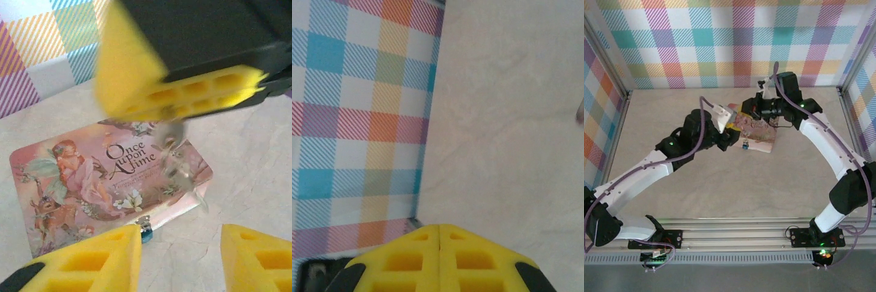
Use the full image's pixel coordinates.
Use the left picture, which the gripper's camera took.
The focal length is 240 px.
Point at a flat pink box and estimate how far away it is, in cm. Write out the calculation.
Pixel: (79, 176)
Edges: (19, 201), (202, 157)
Apparent size = √((202 − 19)² + (201 − 157)²) = 188 px
Real size ≈ 24.8 cm
Distance = focal length × real size ÷ apparent size = 240 × 24.8 ÷ 188 = 31.7 cm
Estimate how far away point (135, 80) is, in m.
0.08
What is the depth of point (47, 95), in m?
0.54
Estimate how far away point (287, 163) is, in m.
0.48
